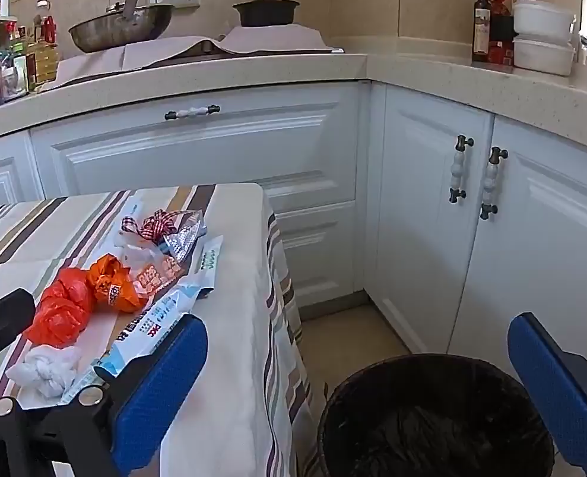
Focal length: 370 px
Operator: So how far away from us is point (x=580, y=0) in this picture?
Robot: approximately 60.6 cm
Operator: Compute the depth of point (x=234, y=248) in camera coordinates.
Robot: approximately 39.4 cm
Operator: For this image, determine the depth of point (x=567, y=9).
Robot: approximately 59.5 cm
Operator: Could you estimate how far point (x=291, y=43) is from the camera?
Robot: approximately 80.8 cm
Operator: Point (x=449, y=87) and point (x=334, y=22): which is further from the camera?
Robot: point (x=334, y=22)
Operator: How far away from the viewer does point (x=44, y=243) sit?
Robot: approximately 42.1 cm
